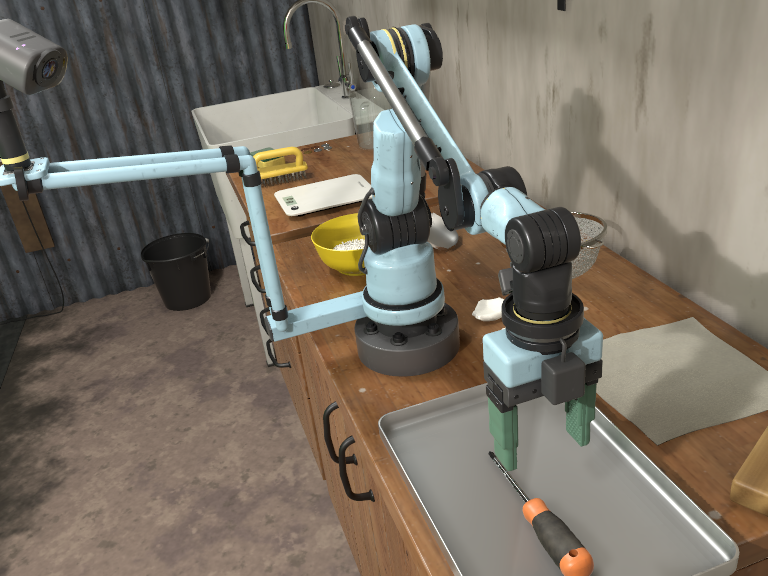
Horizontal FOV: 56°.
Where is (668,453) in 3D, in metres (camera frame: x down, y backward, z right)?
(0.196, -0.845, 0.336)

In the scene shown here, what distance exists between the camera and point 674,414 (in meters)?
0.902

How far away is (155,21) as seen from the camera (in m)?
2.917

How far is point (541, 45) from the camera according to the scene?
1374 millimetres

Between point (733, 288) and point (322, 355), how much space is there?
2.026 feet

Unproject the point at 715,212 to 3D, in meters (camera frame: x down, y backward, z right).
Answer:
(-0.110, -1.038, 0.482)

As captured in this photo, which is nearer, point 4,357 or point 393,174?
point 393,174

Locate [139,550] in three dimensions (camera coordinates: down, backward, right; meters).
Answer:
(0.715, -1.947, -0.666)

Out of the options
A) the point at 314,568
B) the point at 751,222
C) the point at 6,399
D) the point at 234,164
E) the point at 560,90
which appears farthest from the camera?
the point at 6,399

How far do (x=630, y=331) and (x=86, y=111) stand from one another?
2.615 meters

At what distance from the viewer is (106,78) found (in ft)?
9.632

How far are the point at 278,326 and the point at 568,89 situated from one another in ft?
2.351

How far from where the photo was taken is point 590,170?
1.321 metres

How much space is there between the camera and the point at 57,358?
2.883m

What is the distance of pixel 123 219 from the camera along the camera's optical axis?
3.204 meters

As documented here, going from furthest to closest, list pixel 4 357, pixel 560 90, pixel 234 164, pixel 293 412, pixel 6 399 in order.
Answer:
pixel 4 357 > pixel 6 399 > pixel 293 412 > pixel 560 90 > pixel 234 164

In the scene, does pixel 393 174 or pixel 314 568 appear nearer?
pixel 393 174

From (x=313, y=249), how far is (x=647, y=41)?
0.721 metres

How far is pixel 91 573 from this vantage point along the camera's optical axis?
189.5 cm

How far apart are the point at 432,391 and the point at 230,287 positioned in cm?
240.1

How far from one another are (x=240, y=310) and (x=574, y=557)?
2516 mm

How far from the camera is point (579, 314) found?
600mm

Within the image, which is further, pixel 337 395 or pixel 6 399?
pixel 6 399
